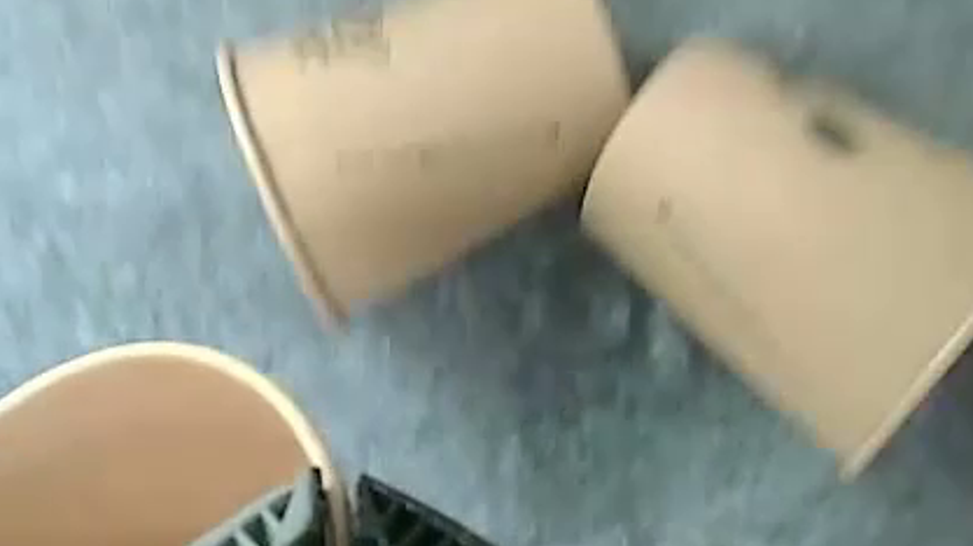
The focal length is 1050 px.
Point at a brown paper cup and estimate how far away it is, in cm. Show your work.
Location: (829, 246)
Edge pixels: (648, 87), (966, 342)
Apparent size = sqrt((966 - 648)**2 + (342 - 87)**2) = 408 px
Real size ~ 8.9 cm
Distance = focal length * real size / apparent size = 1050 * 8.9 / 408 = 22.9 cm
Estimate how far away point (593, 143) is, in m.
0.258
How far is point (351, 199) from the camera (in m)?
0.245
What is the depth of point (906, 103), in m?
0.283
